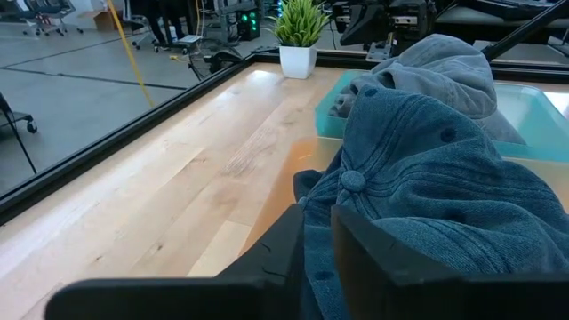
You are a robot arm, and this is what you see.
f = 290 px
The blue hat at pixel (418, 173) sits 9.0 cm from the gripper's fingertips.
